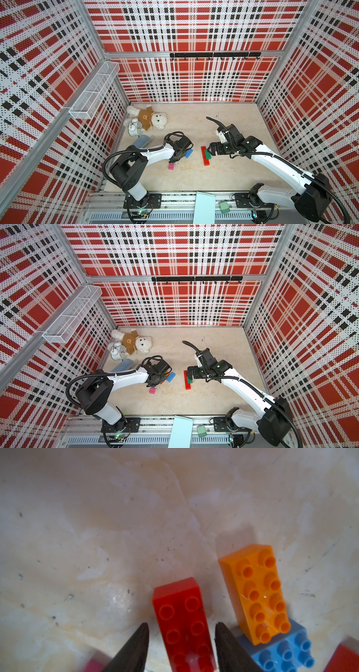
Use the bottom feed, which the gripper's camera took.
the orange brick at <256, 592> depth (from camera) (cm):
8.6
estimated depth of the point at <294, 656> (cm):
10.0
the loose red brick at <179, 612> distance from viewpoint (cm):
7.9
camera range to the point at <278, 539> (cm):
10.5
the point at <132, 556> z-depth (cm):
9.2
